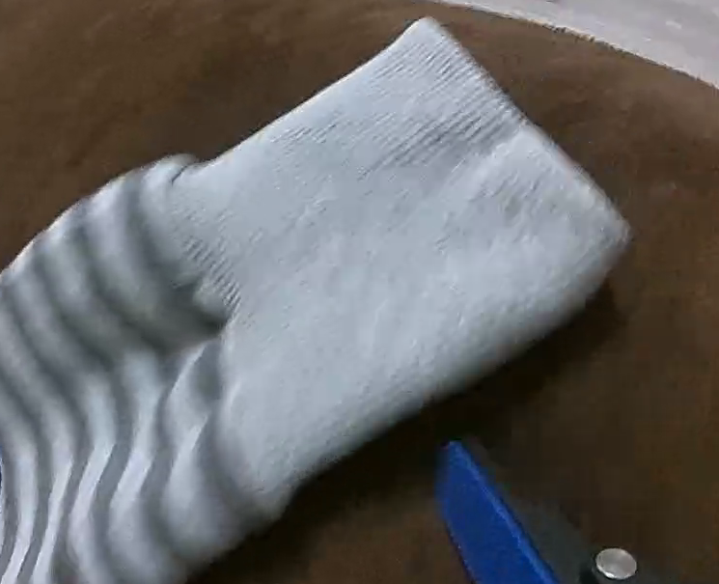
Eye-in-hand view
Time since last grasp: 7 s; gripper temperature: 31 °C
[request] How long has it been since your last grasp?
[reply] 7 s
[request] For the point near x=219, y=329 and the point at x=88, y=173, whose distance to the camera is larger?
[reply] Probably the point at x=88, y=173.
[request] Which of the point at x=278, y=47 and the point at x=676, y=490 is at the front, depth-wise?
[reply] Closer: the point at x=676, y=490
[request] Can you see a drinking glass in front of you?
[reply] No, there is no drinking glass in view.
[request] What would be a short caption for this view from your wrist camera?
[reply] Striped knitted item on brown surface
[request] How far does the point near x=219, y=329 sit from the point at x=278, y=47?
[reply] Straight line: 12.2 cm.
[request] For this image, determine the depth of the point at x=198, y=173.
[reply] Close to 14.3 cm.
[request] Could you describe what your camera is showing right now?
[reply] A pale knitted item with a ribbed cuff and grey stripes, which looks like a sock, lies on a brown surface, with a blue gripper finger at the lower right.
